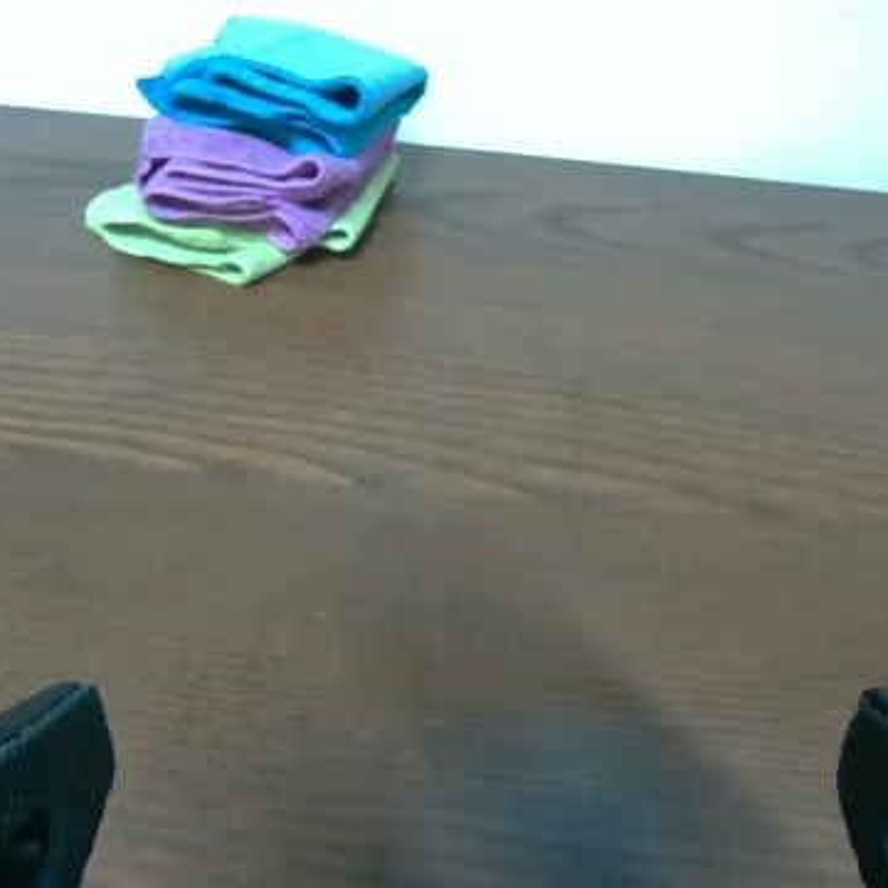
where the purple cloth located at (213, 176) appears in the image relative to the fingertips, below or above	above
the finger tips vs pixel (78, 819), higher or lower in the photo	higher
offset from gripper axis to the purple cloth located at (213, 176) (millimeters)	132 left / 16 up
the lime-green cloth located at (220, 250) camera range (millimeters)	422
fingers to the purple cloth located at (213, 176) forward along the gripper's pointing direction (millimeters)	358
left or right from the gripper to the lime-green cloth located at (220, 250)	left
